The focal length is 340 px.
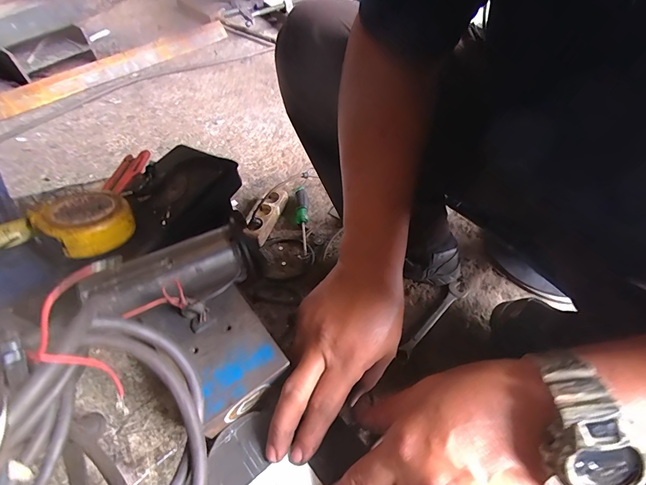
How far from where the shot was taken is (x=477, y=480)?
0.194m

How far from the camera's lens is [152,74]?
1189mm

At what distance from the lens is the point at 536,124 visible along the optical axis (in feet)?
1.781

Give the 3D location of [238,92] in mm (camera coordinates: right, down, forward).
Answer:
(-282, -504, 1141)

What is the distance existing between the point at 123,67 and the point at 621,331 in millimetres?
1468

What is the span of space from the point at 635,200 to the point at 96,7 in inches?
65.00

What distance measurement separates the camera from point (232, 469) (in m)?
0.258

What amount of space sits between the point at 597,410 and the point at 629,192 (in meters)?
0.421

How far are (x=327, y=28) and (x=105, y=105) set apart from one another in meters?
0.999

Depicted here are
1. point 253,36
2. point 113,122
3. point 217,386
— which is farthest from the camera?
point 253,36

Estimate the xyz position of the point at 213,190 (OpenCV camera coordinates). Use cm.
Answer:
(-13.0, -6.2, 40.4)

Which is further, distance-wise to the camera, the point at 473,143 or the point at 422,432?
the point at 473,143

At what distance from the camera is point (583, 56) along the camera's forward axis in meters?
0.504

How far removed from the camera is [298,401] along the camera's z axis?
0.843ft

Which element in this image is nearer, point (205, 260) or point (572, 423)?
point (572, 423)

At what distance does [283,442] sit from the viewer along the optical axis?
0.836 ft

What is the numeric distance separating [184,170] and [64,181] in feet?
2.304

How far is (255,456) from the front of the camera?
26.4 centimetres

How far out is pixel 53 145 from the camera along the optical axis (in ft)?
3.177

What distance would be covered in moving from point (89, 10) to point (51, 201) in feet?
4.055

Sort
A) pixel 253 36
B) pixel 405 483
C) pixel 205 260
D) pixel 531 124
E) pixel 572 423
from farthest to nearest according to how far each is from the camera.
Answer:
1. pixel 253 36
2. pixel 531 124
3. pixel 205 260
4. pixel 405 483
5. pixel 572 423

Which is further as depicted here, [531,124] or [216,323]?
[531,124]

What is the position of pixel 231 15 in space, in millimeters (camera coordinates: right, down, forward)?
(-393, -979, 1471)
